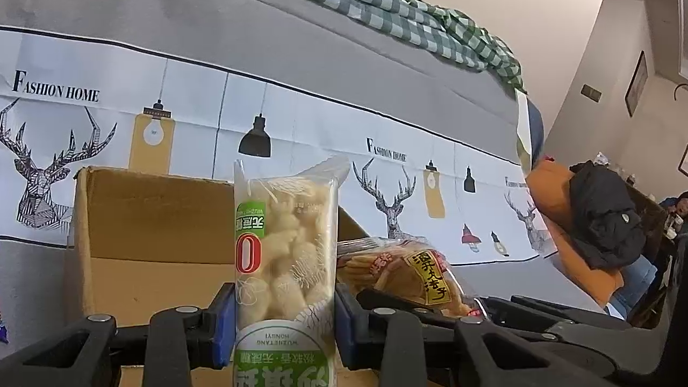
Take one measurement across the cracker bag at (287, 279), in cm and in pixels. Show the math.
Actual size ≈ 3.5 cm
Edge pixels: (236, 279), (334, 280)
Size in the image = √((334 - 236)² + (280 - 279)²) = 98 px
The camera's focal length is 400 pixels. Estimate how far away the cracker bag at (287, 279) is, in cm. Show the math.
Distance = focal length · actual size / size in the image = 400 · 3.5 / 98 = 14.3 cm
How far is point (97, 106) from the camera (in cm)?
48.7
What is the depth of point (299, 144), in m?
0.676
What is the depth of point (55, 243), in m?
0.386
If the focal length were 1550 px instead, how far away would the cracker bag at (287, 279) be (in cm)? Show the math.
Distance = focal length · actual size / size in the image = 1550 · 3.5 / 98 = 55.4 cm
